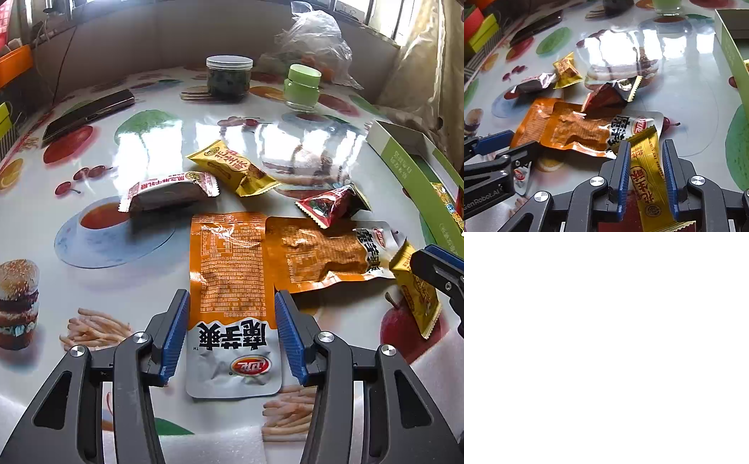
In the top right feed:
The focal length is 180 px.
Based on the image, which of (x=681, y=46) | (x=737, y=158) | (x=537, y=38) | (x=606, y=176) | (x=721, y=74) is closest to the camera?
(x=606, y=176)

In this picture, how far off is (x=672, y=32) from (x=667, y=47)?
0.04 metres

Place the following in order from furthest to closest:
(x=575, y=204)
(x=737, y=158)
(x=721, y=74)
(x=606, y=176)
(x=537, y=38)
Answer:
(x=537, y=38) > (x=721, y=74) > (x=737, y=158) > (x=606, y=176) > (x=575, y=204)

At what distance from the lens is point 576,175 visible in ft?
0.54

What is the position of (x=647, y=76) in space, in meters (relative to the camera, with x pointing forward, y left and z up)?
(0.201, -0.045, 0.044)

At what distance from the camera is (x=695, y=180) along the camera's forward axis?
0.244 feet

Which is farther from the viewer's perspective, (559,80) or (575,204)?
(559,80)

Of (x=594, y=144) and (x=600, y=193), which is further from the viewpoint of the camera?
(x=594, y=144)

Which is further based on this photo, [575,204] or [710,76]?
[710,76]

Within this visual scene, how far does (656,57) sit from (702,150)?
0.13 metres

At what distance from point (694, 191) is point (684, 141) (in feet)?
0.26

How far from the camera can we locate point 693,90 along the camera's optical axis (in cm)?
16.9

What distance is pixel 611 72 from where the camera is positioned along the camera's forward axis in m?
0.22

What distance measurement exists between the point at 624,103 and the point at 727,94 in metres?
0.10

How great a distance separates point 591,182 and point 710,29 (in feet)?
0.85

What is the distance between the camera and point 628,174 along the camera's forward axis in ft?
0.33

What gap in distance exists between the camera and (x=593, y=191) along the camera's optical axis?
0.255 ft

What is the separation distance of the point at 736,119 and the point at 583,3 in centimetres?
47.4

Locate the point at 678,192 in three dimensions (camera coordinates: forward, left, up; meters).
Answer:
(0.071, -0.030, -0.034)

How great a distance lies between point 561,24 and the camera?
1.256 ft

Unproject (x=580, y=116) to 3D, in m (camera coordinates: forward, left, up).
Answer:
(0.189, 0.027, -0.001)

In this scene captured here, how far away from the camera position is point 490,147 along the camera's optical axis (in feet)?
0.60

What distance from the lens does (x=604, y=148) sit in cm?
16.2
